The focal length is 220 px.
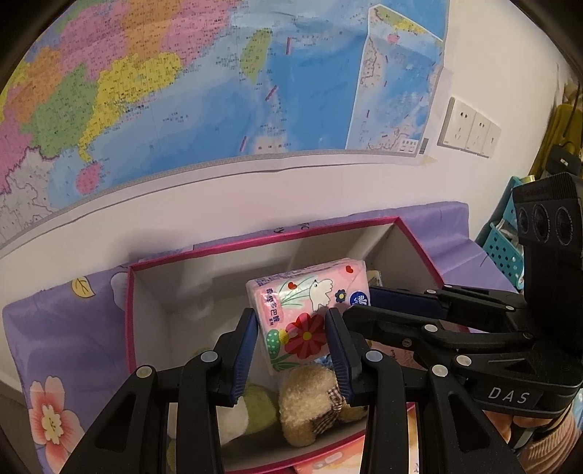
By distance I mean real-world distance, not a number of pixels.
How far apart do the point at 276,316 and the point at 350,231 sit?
5.54 inches

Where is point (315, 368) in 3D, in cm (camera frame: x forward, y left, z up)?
(13.2, -1.5, -7.3)

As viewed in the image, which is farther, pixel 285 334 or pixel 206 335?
pixel 206 335

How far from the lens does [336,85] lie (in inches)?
6.56

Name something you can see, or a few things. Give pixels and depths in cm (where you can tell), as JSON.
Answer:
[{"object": "tan teddy bear", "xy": [310, 397], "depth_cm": 12.8}, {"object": "open pink-rimmed box", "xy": [255, 241], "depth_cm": 18.9}, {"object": "map", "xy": [219, 91], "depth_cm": 14.0}, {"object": "pink tissue pack", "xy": [306, 310], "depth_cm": 11.8}, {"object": "blue basket", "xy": [503, 248]}, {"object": "purple flowered cloth", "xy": [73, 328]}]

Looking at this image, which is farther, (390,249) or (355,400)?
(390,249)

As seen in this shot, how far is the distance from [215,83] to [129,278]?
0.174 metres

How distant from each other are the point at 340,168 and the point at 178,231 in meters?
0.201

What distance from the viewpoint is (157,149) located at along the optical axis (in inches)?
6.08

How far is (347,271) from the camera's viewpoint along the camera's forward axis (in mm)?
131

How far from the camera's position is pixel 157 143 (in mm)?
151

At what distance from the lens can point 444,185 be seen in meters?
0.342

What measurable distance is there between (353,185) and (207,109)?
0.198m

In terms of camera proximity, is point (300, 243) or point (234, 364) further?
point (300, 243)

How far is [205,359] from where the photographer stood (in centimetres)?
7.3

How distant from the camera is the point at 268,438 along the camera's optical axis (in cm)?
13.1

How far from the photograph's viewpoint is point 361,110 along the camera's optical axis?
0.640 feet

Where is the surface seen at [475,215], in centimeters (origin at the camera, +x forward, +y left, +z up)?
(50.2, -55.1, 12.0)
